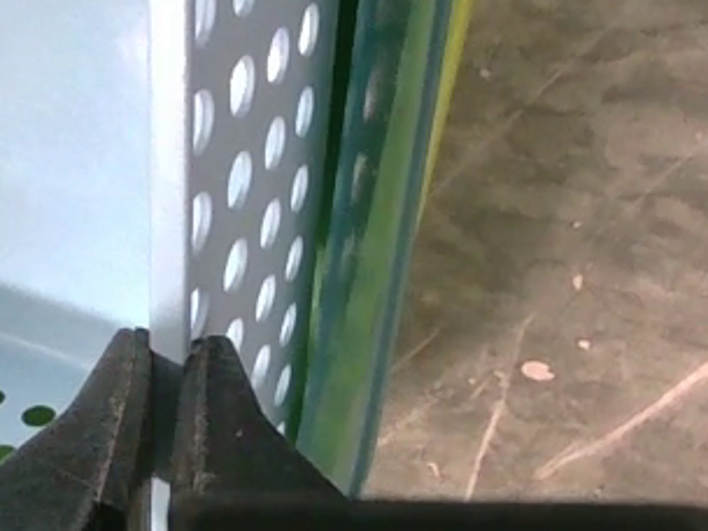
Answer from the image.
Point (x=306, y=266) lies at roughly 19.3 cm from the camera.
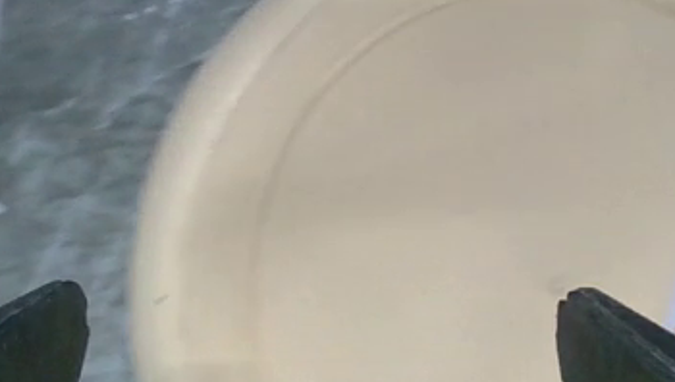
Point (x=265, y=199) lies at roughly 19.2 cm from the camera.
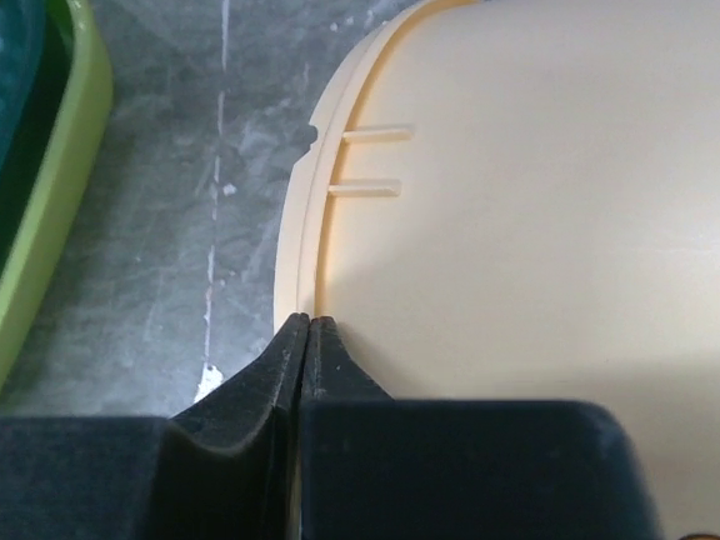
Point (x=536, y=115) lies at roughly 13.2 cm from the camera.
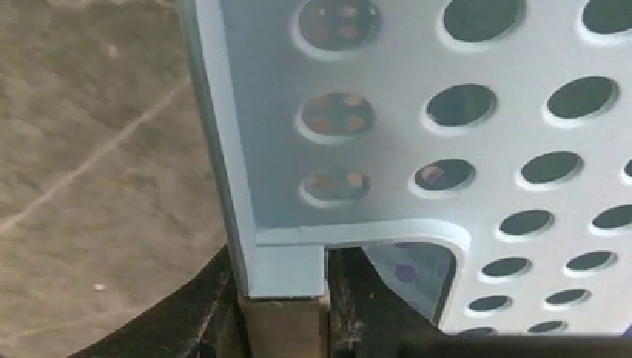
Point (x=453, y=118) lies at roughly 9.3 cm from the camera.
